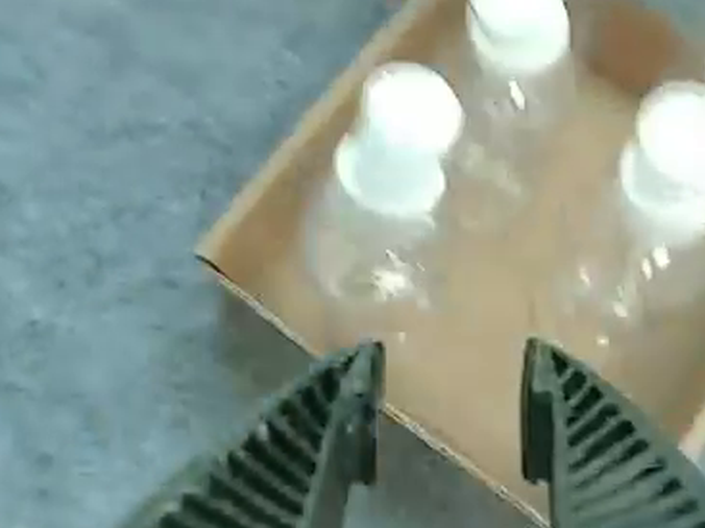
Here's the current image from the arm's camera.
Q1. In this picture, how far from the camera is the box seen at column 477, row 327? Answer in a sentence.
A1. The camera is separated from the box seen at column 477, row 327 by 288 millimetres.

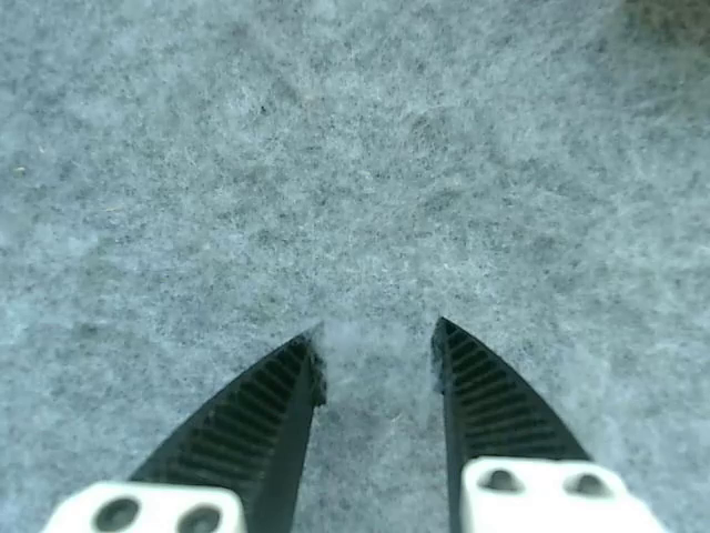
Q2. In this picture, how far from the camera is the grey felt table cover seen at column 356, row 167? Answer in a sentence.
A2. The camera is separated from the grey felt table cover seen at column 356, row 167 by 133 millimetres.

